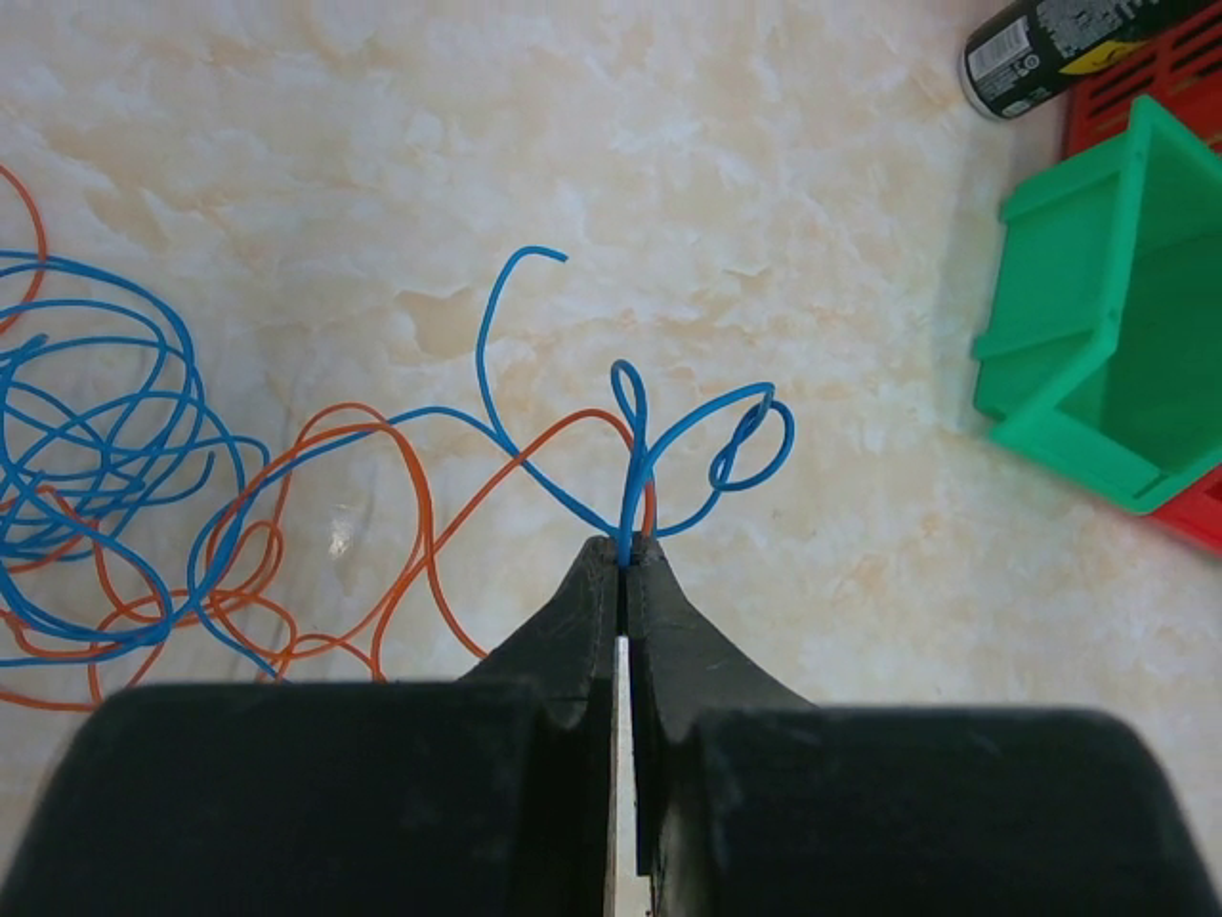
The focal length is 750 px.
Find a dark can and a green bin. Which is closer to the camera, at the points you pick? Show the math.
Dark can: at (1037, 46), depth ≈ 38.8 cm
Green bin: at (1096, 352), depth ≈ 34.2 cm
Depths: 34.2 < 38.8
Closer to the camera: green bin
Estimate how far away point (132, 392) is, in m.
0.249
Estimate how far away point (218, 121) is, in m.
0.269
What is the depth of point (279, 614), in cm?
26.0
